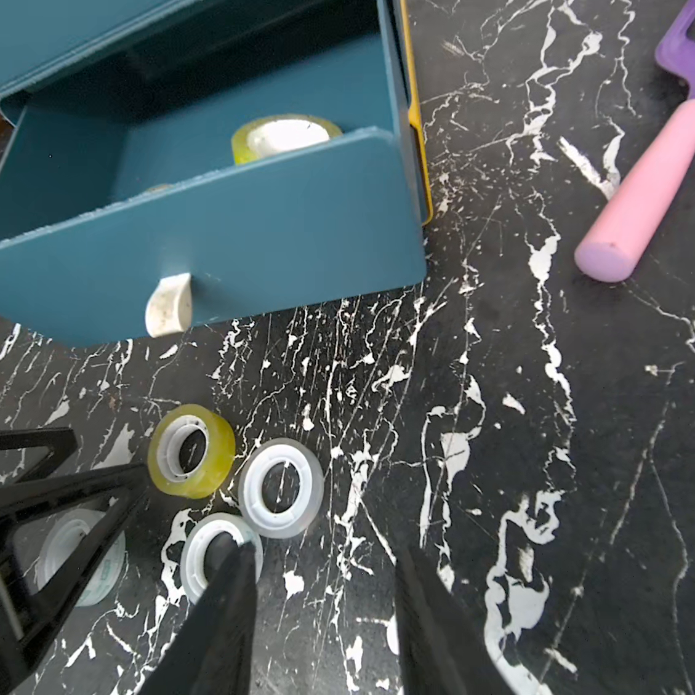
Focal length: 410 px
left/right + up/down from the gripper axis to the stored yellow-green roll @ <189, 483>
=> left: 7.7 centimeters, down: 8.5 centimeters
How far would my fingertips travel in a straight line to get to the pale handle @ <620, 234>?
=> approx. 19.1 centimeters
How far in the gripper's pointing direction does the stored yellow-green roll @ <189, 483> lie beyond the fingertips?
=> approx. 10.7 centimeters
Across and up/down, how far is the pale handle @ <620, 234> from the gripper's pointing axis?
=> right: 13.5 centimeters, up: 4.0 centimeters
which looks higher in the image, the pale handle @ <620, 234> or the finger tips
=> the pale handle @ <620, 234>
